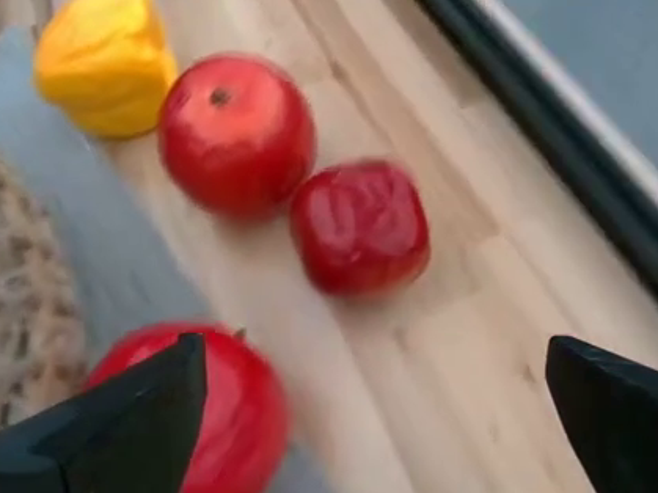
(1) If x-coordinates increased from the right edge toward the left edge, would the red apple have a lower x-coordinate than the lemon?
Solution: Yes.
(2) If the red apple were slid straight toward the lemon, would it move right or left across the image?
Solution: Left.
